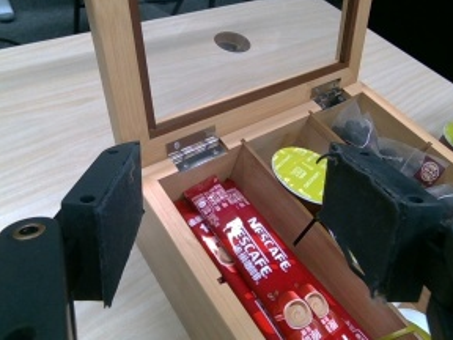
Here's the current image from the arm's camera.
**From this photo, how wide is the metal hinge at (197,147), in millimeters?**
About 18 millimeters.

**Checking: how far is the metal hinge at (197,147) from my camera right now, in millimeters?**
About 224 millimeters.

